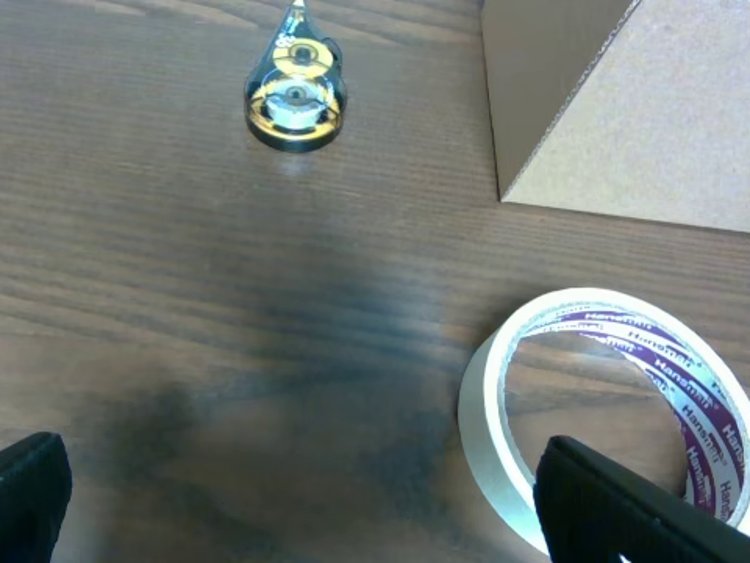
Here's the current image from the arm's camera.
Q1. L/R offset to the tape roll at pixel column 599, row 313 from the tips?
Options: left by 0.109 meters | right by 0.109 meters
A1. right by 0.109 meters

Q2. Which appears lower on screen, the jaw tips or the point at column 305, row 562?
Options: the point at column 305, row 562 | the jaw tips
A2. the point at column 305, row 562

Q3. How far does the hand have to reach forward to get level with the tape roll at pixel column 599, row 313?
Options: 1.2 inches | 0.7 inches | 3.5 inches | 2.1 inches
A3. 3.5 inches

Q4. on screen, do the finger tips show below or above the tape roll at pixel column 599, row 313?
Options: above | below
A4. below

